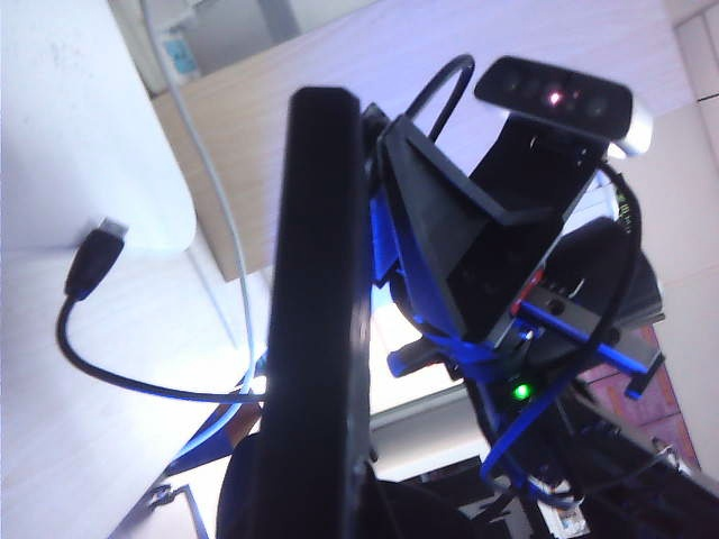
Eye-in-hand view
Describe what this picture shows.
A tilted indoor view shows black robotic equipment with a camera-like module and small glowing lights, beside pale surfaces with a loose black cable and a light-coloured cable.

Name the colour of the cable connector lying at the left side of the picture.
Black

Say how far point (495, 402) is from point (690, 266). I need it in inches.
160.2 inches

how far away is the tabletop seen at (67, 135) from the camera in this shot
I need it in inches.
10.5 inches

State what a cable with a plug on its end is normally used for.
It is used to connect electronic devices so they can pass data or power.

